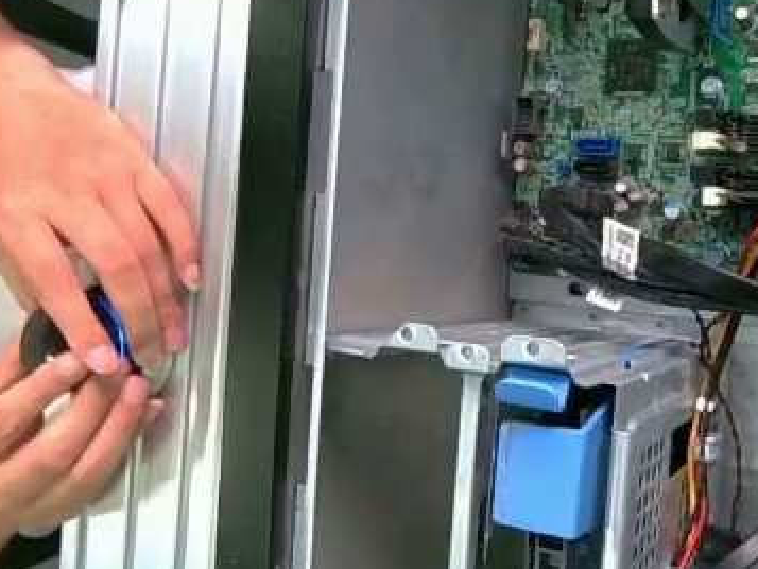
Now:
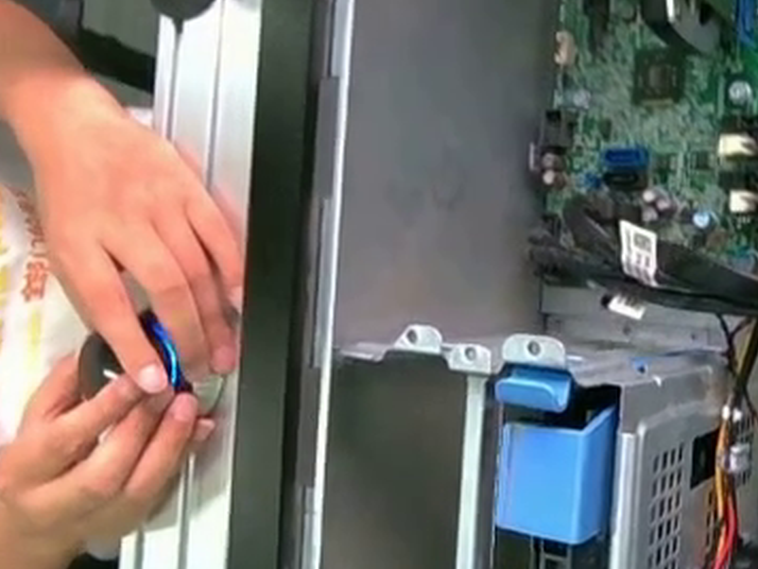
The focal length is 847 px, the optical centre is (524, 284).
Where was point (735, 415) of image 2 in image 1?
[709, 405]
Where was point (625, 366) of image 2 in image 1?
[614, 363]
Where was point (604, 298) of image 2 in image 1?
[573, 286]
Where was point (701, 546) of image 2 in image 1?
[675, 532]
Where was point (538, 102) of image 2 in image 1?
[510, 90]
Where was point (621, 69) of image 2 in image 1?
[593, 58]
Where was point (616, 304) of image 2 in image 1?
[593, 296]
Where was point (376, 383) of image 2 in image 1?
[355, 373]
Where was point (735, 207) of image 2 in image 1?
[707, 201]
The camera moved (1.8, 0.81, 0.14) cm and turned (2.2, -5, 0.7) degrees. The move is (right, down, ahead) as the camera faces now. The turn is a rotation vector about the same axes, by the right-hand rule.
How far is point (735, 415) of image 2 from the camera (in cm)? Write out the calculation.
Same point in image 1: (709, 405)
Lens distortion: small
With the camera's turn undone = (709, 405) rotated by (-2.2, 5, -0.7) degrees = (791, 439)
Shift in x = 791 − 735 = 56 px
Pixels from centre = 791 − 524 = 267 px
Depth = (focal length × move right − pixels from centre × move ahead) / shift = (847 × 1.8 − 267 × 0.14) / 56 = (1524.6 − 37.38) / 56 = 1487.22 / 56 = 26.6 cm
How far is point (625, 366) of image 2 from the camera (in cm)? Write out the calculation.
Same point in image 1: (614, 363)
Lens distortion: small
With the camera's turn undone = (614, 363) rotated by (-2.2, 5, -0.7) degrees = (691, 396)
Shift in x = 691 − 625 = 66 px
Pixels from centre = 691 − 524 = 167 px
Depth = (focal length × move right − pixels from centre × move ahead) / shift = (847 × 1.8 − 167 × 0.14) / 66 = (1524.6 − 23.38) / 66 = 1501.22 / 66 = 22.7 cm
